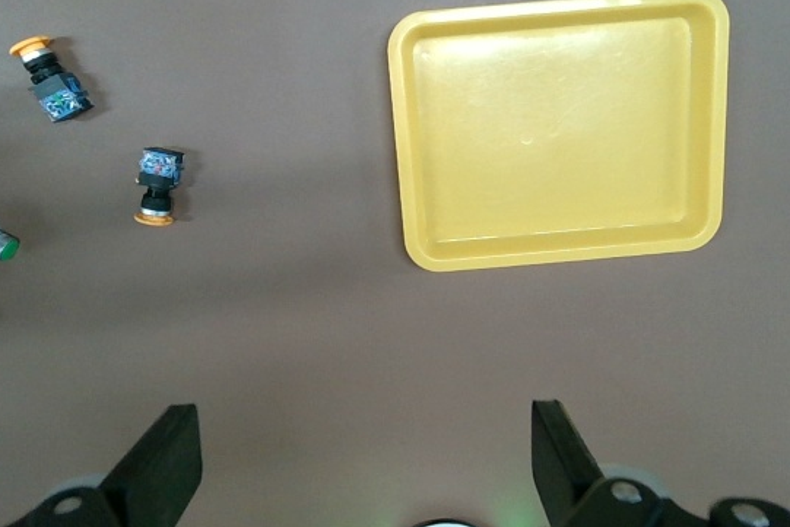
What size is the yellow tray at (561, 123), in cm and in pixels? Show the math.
Physical span: about 33.3 cm
Edges: (396, 144), (724, 116)
Span in pixels = sqrt((724 - 396)^2 + (144 - 116)^2) = 329 px
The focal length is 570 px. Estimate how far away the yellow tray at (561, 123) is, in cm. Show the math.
Distance = focal length * physical span / span in pixels = 570 * 33.3 / 329 = 57.7 cm
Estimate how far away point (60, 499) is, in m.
0.104
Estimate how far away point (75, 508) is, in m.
0.102
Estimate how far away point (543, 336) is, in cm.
64.4
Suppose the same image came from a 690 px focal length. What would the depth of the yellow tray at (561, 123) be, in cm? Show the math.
Distance = focal length * physical span / span in pixels = 690 * 33.3 / 329 = 69.8 cm
